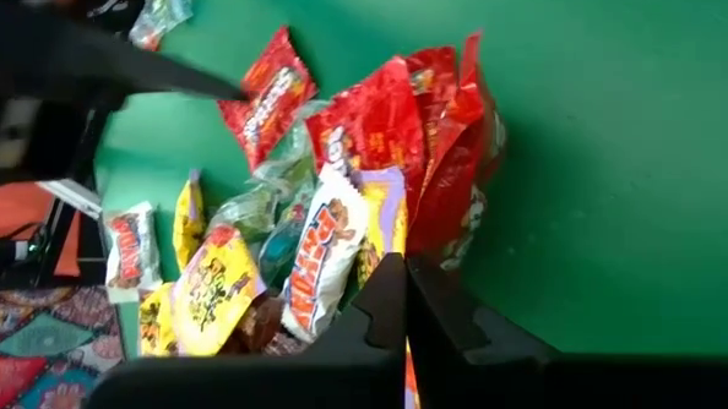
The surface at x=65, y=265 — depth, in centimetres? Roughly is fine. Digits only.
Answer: 250
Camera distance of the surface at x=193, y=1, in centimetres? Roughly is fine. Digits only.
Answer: 39
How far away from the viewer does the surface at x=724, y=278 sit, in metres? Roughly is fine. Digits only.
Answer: 0.11
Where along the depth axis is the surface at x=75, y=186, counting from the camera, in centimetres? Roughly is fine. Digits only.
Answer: 54
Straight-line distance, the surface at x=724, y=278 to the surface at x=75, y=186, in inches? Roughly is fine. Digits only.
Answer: 26
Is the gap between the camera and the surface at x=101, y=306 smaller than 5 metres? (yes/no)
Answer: Yes
